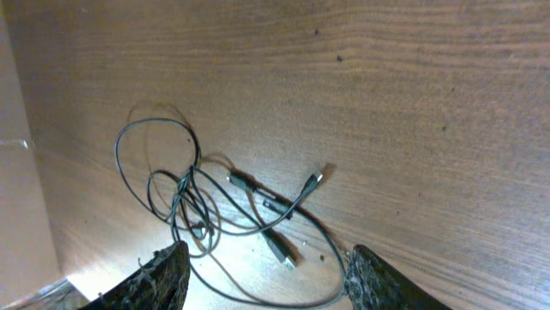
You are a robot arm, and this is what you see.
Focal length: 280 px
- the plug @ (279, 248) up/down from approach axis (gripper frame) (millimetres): down 132
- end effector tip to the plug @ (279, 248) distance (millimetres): 197
